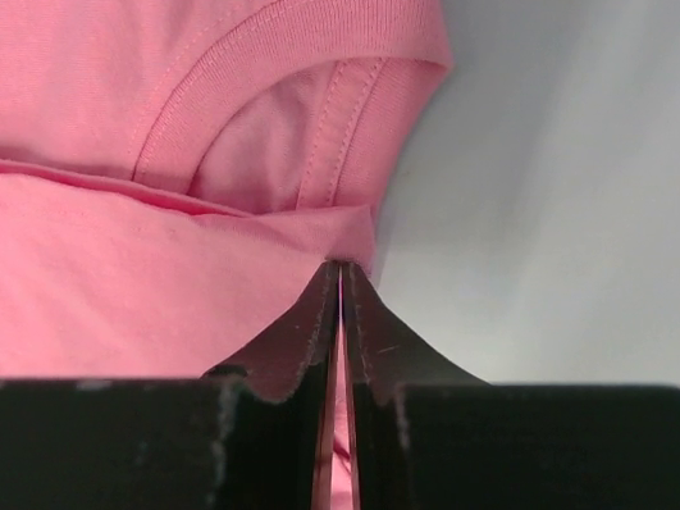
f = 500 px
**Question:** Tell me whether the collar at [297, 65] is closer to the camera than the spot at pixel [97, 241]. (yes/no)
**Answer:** Yes.

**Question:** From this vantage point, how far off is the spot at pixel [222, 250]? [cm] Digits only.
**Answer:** 17.2

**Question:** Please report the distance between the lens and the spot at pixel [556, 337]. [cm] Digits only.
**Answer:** 15.6

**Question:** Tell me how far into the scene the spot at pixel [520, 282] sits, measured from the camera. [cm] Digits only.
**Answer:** 15.1

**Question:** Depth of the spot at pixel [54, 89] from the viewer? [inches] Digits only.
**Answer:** 6.3

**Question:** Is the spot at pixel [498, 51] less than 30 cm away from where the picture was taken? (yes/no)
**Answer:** Yes.

